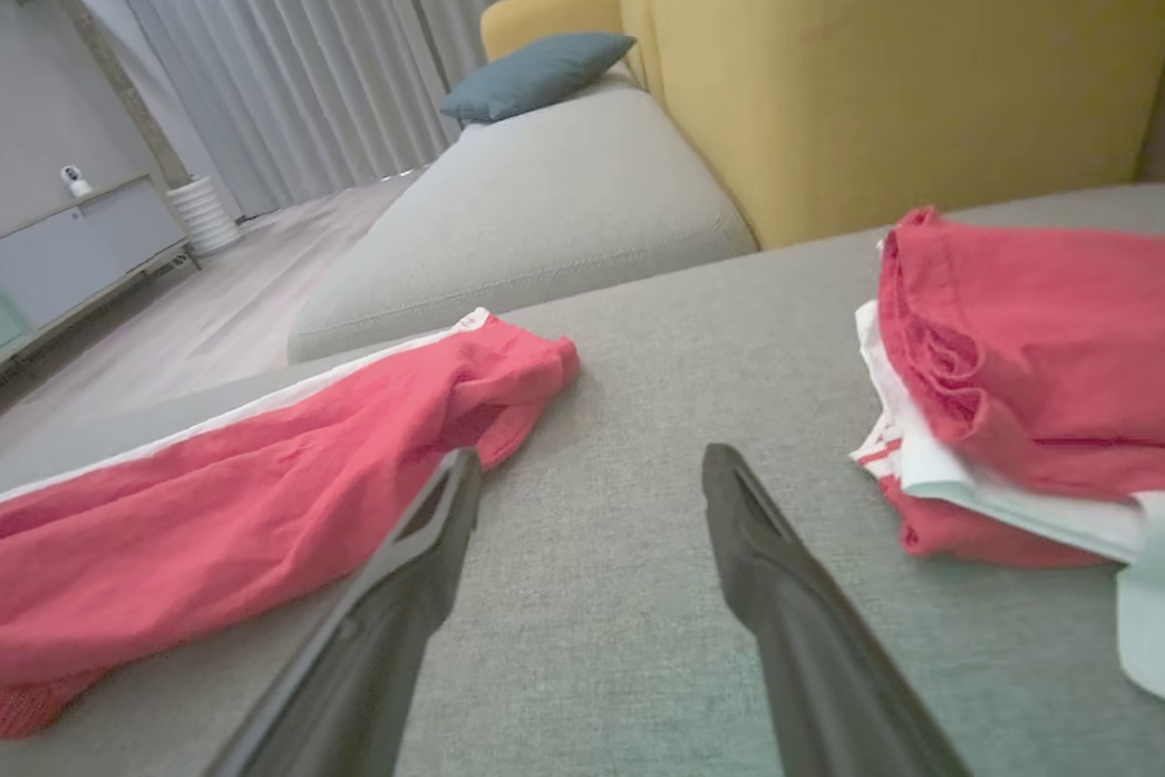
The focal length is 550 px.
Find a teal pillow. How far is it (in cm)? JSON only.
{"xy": [530, 78], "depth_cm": 147.3}
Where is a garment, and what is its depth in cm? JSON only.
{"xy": [1089, 346], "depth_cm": 16.1}
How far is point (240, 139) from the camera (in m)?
3.435
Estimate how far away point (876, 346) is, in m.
0.241
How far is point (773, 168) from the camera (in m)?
0.520
